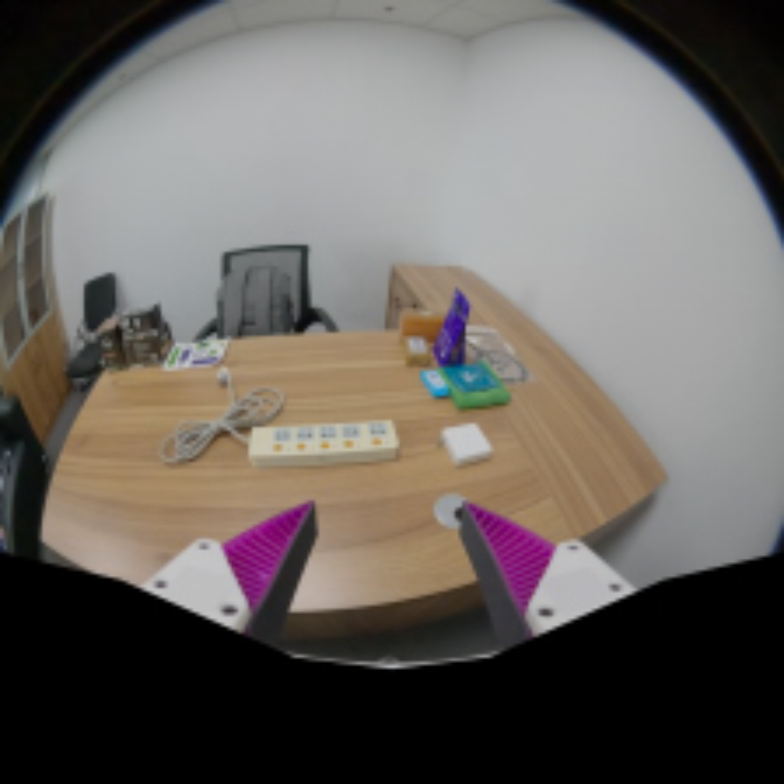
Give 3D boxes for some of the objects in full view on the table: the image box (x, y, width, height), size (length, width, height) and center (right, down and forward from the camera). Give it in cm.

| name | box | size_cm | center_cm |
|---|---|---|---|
| white power strip | [248, 420, 151, 46] | [26.0, 7.4, 3.3] | [-12.4, 9.8, 53.1] |
| white square box | [441, 424, 53, 42] | [8.1, 7.8, 2.3] | [14.0, 10.5, 57.6] |

